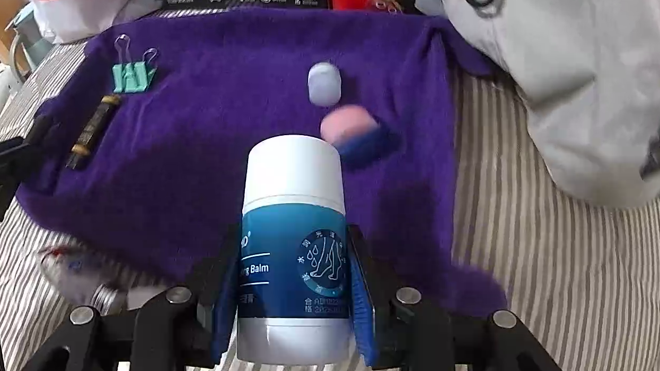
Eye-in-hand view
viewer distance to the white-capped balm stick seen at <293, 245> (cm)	9.0
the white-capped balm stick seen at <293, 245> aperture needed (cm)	3.3
